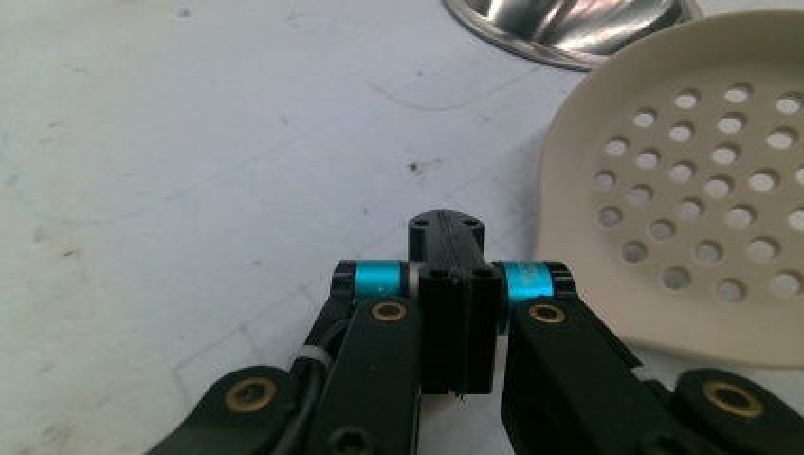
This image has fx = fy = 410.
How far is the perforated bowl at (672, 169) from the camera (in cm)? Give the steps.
True span ≈ 9.6 cm
Opposite edges: (670, 29), (670, 349)
Span in the image = 349 − 29 = 320 px
Depth = focal length × true span ÷ span in the image = 410 × 9.6 ÷ 320 = 12.3 cm
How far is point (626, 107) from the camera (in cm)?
13.7
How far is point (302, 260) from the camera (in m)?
0.130
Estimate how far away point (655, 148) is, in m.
0.134
